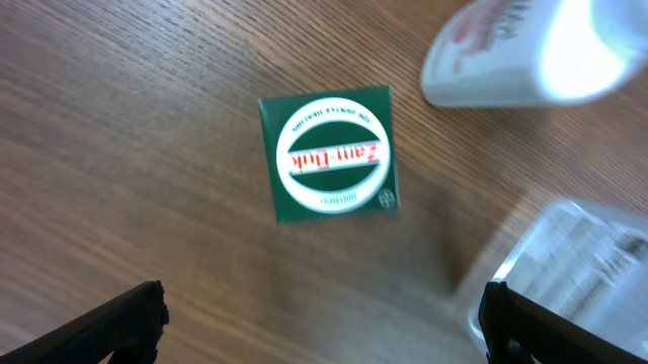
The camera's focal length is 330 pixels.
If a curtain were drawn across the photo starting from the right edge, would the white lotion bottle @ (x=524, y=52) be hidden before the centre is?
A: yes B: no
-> A
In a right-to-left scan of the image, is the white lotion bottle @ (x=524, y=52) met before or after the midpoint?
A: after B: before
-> B
